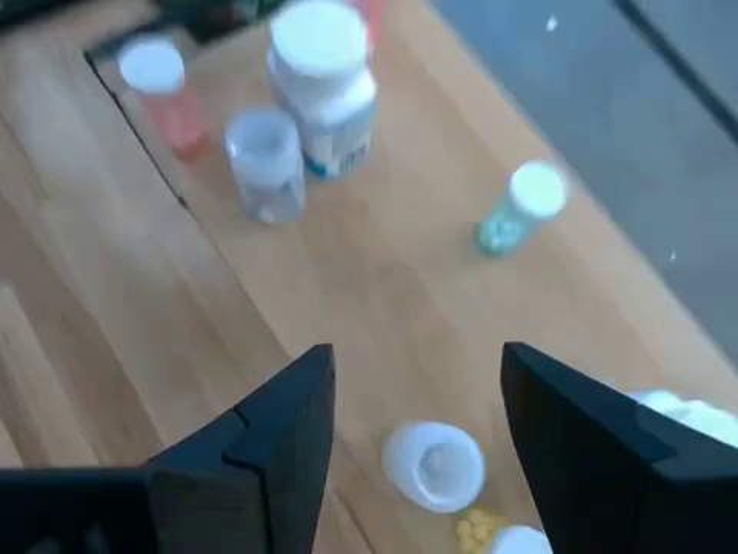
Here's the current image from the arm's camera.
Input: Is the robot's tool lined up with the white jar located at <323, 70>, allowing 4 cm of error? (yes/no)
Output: no
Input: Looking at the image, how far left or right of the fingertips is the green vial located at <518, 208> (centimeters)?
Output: right by 5 cm
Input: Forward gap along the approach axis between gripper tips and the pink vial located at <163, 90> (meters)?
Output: ~0.14 m
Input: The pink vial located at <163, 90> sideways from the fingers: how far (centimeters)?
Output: left by 11 cm
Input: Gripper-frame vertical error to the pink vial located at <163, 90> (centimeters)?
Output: up by 6 cm
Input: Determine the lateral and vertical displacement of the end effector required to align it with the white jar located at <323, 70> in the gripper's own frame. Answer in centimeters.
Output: left by 3 cm / up by 6 cm
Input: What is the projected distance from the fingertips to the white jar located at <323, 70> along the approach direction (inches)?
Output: ~5 in
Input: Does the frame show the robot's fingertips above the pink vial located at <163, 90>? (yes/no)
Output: no
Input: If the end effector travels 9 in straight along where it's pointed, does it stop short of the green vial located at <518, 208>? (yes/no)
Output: no
